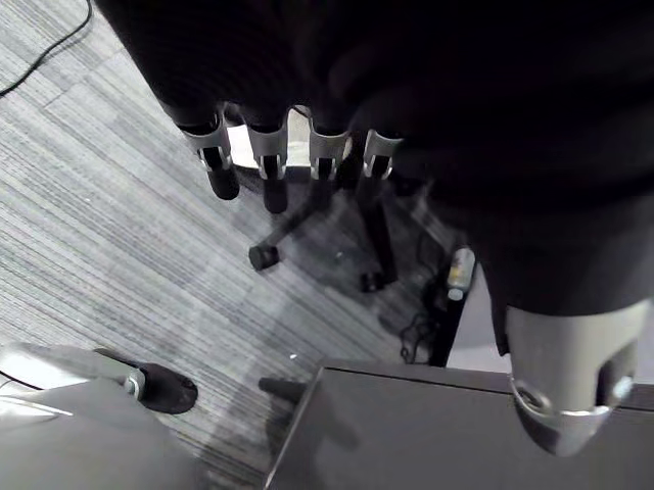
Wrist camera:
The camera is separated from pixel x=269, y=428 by 23.1 in.
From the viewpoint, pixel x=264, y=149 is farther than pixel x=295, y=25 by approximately 3.5 in.
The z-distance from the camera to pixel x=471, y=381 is 9.7 in.
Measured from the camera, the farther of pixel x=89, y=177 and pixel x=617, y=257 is pixel x=89, y=177.
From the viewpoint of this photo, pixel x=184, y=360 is 21.4 in away.
